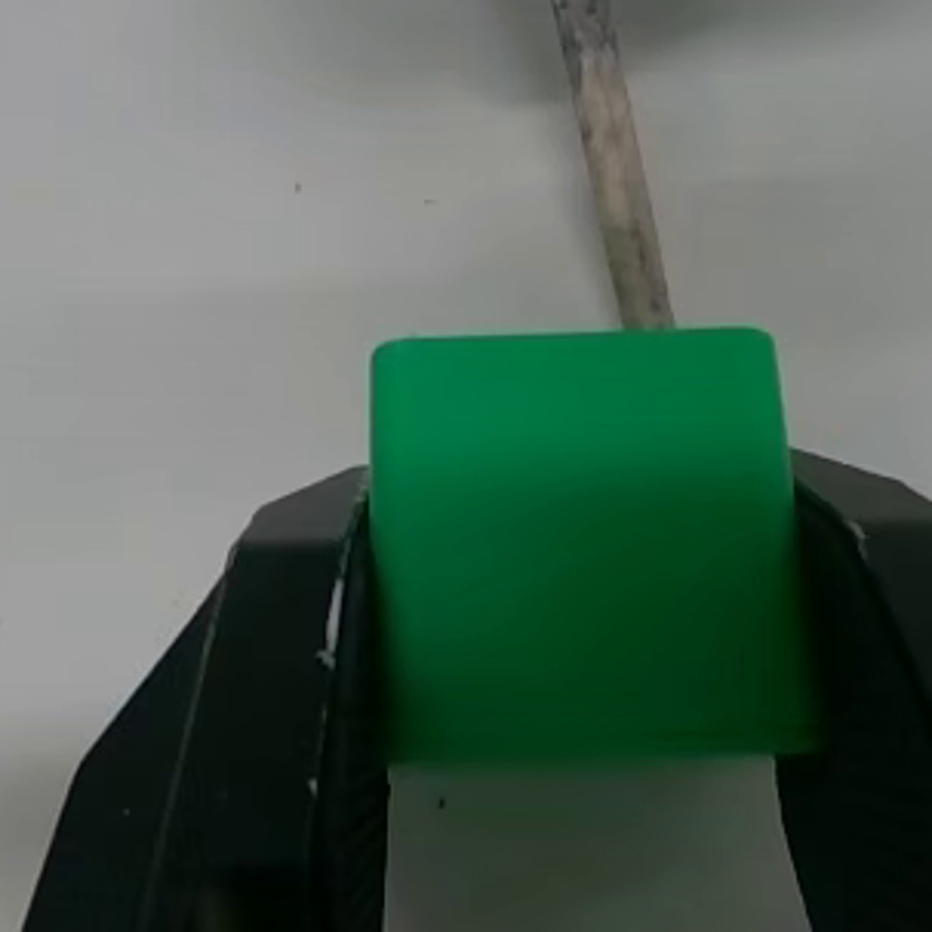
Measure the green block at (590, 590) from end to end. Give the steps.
Physical size: about 2.8 cm
Endpoints: (578, 333), (599, 763)
Size in pixels = sqrt((599 - 578)^2 + (763 - 333)^2) = 431 px
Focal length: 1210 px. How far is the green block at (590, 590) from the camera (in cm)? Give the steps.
Distance from the camera = focal length * physical size / size in pixels = 1210 * 2.8 / 431 = 7.9 cm
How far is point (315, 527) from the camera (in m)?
0.077
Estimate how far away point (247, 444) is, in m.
0.110
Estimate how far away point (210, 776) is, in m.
0.063
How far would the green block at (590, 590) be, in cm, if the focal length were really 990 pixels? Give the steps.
Distance from the camera = focal length * physical size / size in pixels = 990 * 2.8 / 431 = 6.4 cm
